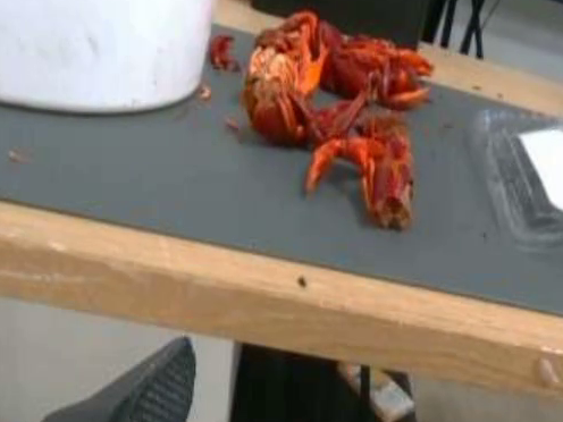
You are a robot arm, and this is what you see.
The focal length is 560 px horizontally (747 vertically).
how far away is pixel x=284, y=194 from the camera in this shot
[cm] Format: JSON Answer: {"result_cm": 31.5}
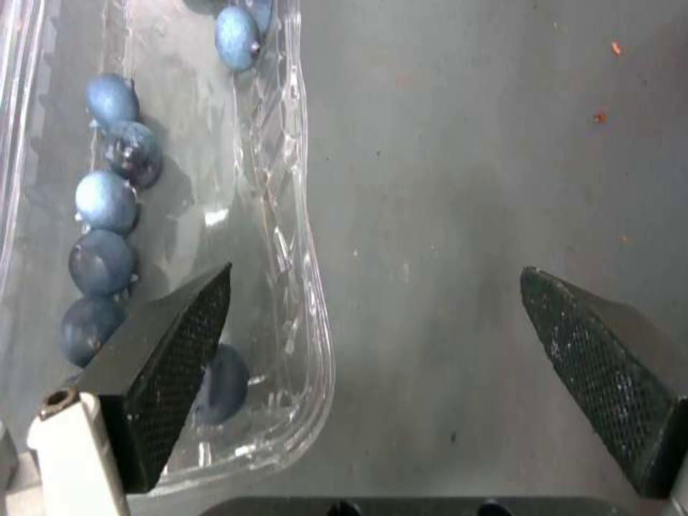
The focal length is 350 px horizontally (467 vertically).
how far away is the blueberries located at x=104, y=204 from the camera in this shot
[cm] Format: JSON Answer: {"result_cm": 12.9}
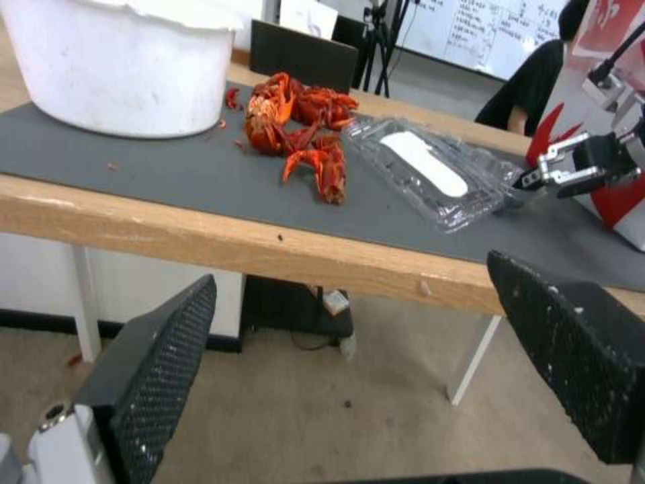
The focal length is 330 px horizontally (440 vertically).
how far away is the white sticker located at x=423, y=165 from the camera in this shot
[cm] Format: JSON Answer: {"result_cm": 37.7}
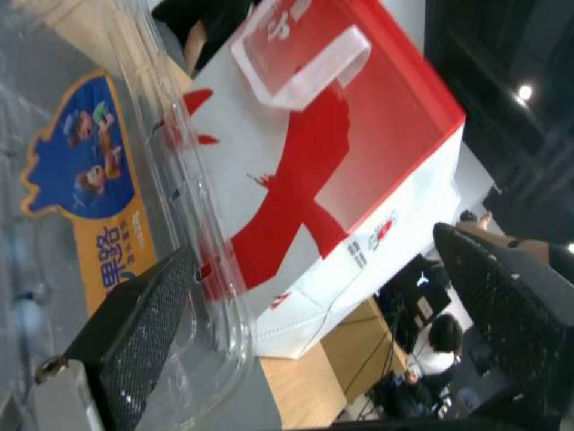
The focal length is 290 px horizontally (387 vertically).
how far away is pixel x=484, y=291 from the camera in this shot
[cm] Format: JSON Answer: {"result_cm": 9.0}
